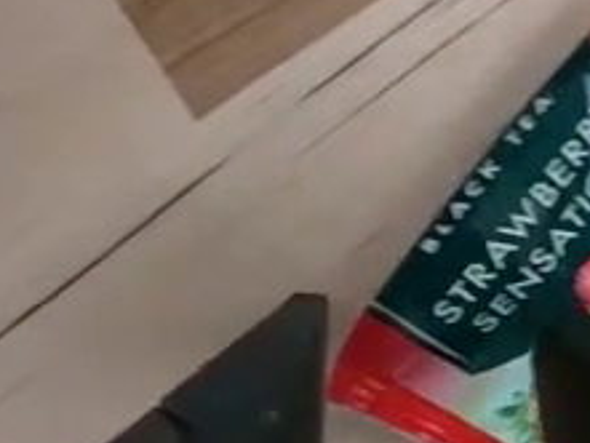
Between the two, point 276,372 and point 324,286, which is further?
point 324,286

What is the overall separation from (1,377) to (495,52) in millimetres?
65

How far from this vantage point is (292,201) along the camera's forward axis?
9.7cm

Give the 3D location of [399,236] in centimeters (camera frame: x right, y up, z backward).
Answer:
(1.3, -0.2, -10.5)

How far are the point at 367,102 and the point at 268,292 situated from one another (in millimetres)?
25

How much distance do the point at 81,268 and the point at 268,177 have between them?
22 millimetres

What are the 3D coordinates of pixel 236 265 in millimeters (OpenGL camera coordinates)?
(-6, -5, -99)

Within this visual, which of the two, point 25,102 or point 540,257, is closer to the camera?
point 25,102

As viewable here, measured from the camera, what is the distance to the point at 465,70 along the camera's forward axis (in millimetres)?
97

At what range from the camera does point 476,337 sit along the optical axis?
0.112 meters

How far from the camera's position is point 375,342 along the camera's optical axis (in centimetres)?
10.8

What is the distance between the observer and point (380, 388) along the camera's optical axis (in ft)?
0.365

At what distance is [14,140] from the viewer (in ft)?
0.273

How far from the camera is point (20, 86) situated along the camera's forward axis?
0.081 meters

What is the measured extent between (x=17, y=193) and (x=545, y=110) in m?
0.060

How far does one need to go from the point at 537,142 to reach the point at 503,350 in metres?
0.029

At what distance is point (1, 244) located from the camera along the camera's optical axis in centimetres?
8.8

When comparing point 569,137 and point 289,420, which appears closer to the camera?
point 289,420

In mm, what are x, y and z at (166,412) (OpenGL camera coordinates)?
(-11, -16, -75)

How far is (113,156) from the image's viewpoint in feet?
0.287
